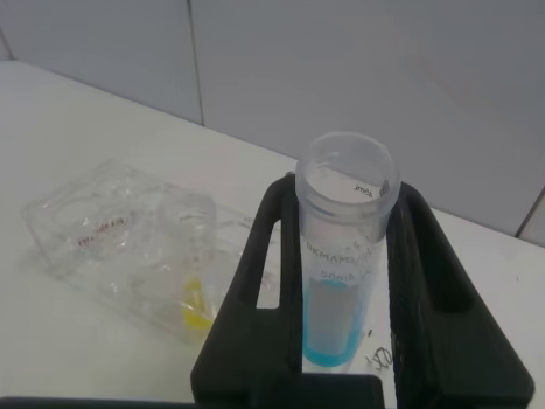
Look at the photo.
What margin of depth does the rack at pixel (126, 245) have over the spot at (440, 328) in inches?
10.1

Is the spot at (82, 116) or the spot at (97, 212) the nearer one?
spot at (97, 212)

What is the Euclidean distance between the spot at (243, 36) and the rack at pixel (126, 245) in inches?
9.6

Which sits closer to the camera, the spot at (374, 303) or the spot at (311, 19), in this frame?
spot at (374, 303)

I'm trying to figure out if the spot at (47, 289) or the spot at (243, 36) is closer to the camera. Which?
spot at (47, 289)

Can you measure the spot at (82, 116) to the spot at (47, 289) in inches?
11.5

